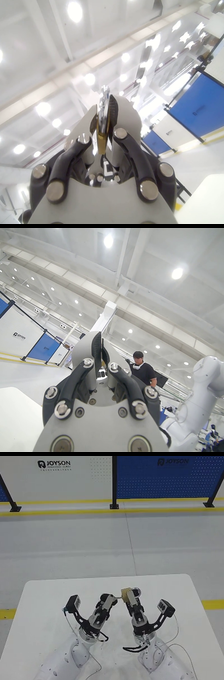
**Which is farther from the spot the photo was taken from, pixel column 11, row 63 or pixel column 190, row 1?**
pixel column 190, row 1

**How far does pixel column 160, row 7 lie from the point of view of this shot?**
roughly 3.88 m

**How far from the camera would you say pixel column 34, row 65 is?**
roughly 2.66 m

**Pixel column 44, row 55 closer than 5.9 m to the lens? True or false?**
true

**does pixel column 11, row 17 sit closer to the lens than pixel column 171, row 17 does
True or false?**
true

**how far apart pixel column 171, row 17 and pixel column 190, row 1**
roughly 1.47 m

